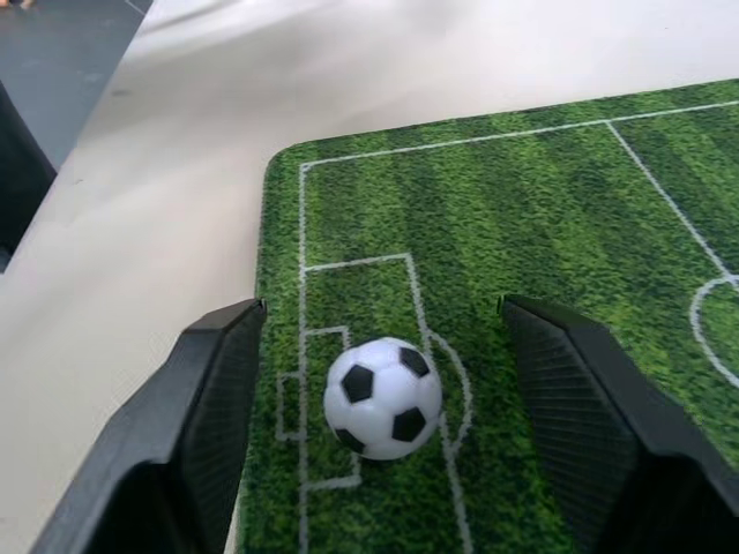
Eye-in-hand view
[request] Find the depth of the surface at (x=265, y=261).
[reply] Looks like 13.3 cm.
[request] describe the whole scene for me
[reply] A green mat with white pitch markings lies on a pale surface, and a small soccer ball rests on it near one end. Two dark gripper fingers come in from the bottom on either side of the ball. A darker grey area shows past the edge of the surface at the top left.
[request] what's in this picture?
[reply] A small black and white ball sits on a green mat printed like a sports pitch, with two dark gripper fingers reaching in from the bottom.
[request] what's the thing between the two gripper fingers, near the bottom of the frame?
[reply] It's a small soccer ball.
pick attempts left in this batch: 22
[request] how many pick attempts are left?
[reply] 22 attempts
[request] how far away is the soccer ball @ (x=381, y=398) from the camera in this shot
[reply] It's roughly 8.6 cm from the lens.
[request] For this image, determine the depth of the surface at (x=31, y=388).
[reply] The depth is 11.9 cm.
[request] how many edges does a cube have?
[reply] 12 edges
